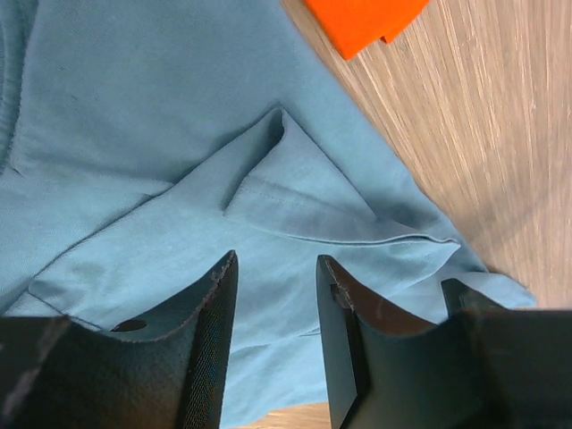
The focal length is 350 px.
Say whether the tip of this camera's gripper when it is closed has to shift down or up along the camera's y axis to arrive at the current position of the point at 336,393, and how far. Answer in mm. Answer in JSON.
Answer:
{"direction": "down", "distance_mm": 30}

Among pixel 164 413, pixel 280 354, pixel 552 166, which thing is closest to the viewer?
pixel 164 413

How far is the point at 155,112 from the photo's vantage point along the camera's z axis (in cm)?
14.1

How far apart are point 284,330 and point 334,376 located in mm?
156

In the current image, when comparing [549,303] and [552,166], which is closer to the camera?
[552,166]

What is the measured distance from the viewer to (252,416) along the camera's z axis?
0.294 meters

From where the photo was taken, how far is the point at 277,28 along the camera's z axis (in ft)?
0.474

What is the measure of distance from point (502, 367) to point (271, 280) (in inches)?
7.85

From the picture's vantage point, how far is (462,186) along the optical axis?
0.287m

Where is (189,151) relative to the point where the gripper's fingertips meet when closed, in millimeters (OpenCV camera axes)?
(-40, -47, 7)

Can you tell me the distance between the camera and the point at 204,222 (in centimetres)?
17.8

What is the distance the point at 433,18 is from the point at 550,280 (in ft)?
1.885

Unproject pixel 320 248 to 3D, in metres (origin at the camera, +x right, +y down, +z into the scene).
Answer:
(0.022, 0.021, 0.231)

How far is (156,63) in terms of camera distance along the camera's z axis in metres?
0.132

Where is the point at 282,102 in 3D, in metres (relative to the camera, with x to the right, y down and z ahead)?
(-0.002, -0.054, 0.165)

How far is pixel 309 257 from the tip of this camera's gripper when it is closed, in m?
0.086

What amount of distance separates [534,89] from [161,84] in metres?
0.265

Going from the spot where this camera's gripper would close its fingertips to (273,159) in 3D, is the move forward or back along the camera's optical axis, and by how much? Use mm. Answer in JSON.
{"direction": "forward", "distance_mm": 24}

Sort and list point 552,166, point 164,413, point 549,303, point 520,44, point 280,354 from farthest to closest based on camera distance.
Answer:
point 549,303 → point 552,166 → point 280,354 → point 520,44 → point 164,413

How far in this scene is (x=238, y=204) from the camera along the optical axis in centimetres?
17.7

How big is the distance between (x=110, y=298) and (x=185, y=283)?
0.038 metres

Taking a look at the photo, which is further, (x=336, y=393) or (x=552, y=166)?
(x=552, y=166)

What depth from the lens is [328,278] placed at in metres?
0.112

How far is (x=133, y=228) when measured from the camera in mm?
162

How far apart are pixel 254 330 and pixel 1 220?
0.497 ft

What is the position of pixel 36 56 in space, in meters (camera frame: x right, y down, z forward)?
(-0.081, -0.052, 0.112)

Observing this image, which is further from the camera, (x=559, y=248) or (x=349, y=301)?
(x=559, y=248)
